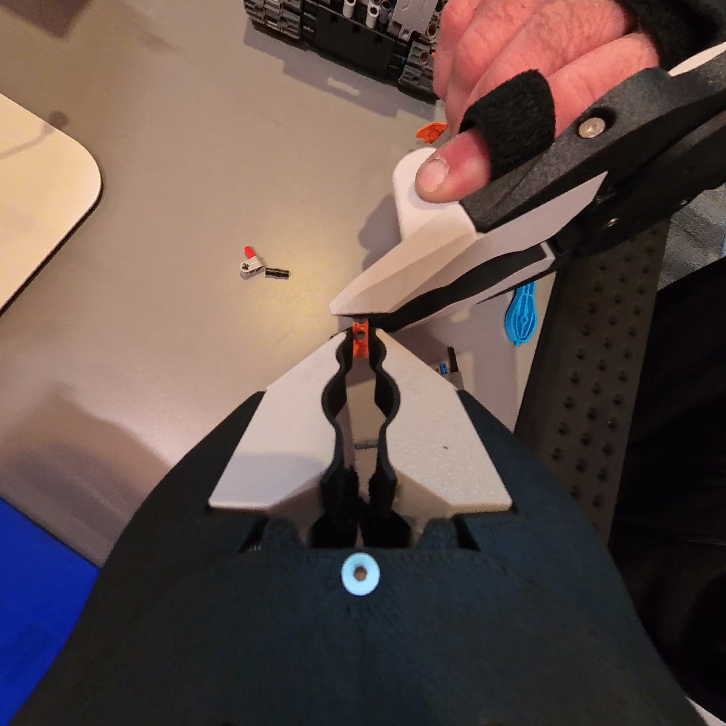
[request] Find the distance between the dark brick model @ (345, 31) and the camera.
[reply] 21.6cm
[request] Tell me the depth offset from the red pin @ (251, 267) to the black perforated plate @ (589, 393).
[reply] 5.1cm
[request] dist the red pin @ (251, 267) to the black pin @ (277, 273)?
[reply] 1.7cm
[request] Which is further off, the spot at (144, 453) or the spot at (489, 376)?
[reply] the spot at (489, 376)
